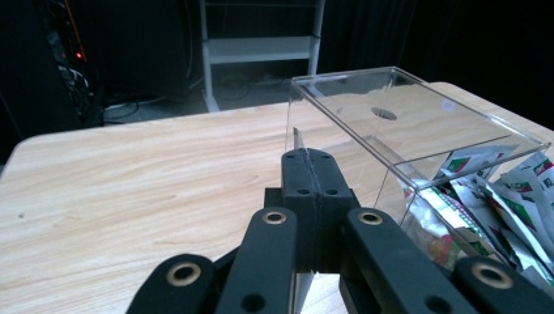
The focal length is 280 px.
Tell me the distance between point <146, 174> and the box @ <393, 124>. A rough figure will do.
about 324 mm
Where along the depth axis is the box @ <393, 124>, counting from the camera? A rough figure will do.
about 384 mm
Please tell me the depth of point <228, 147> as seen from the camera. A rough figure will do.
about 393 mm
